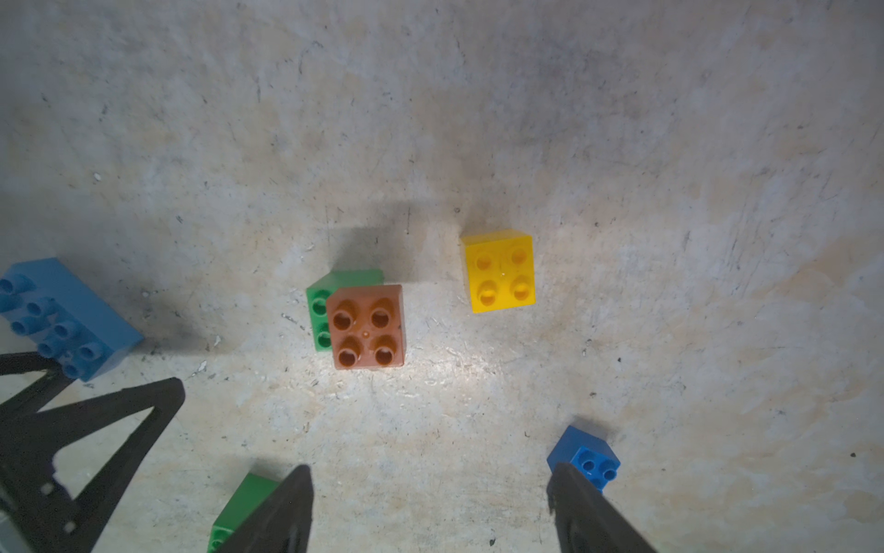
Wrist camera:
[INFO] the square orange-brown brick @ column 368, row 326 breadth: 32 mm
[INFO] depth of the square orange-brown brick @ column 368, row 326: 136 mm
